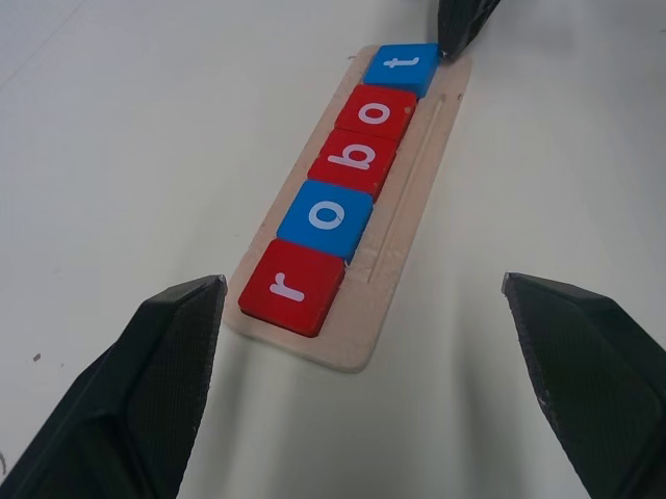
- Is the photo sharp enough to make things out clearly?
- Yes, it's reasonably sharp, with soft, even lighting.
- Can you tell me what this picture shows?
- A gripper's dark fingers frame a pale surface where red and blue letter tiles spelling "robot" sit on a light wooden tray.
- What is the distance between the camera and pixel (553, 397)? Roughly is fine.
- 8 cm
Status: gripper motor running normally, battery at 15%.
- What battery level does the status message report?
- 15%
